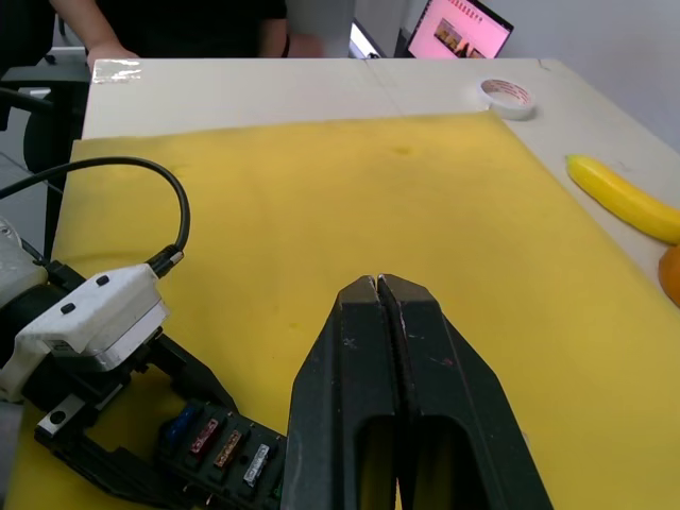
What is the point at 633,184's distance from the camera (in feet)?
1.619

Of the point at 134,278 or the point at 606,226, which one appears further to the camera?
the point at 606,226

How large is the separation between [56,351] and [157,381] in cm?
9.1

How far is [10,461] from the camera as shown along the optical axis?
0.209m

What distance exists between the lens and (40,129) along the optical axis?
80.9 centimetres

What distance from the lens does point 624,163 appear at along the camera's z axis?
1.725ft

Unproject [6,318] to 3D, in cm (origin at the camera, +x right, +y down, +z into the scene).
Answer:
(-15.3, 3.0, 18.6)

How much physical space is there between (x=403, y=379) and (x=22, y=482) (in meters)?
0.238

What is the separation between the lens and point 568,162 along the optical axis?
1.606 feet

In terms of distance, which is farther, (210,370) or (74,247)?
(74,247)

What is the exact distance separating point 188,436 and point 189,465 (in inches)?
0.63

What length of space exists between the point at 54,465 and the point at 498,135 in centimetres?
52.3

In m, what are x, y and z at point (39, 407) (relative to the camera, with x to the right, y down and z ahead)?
(-0.144, 0.073, 0.194)

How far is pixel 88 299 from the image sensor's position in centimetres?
16.4

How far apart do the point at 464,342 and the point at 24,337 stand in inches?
6.76

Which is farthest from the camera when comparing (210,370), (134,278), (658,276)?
(658,276)

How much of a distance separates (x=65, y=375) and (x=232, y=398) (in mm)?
85

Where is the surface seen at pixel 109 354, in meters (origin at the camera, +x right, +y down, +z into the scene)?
(-0.093, 0.041, 0.165)

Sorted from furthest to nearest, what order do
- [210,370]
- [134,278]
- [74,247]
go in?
[74,247], [210,370], [134,278]

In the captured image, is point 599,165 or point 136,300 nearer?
point 136,300

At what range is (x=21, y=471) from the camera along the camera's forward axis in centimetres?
20.7

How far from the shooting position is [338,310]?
7.6 cm

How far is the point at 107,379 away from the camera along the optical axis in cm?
18.6
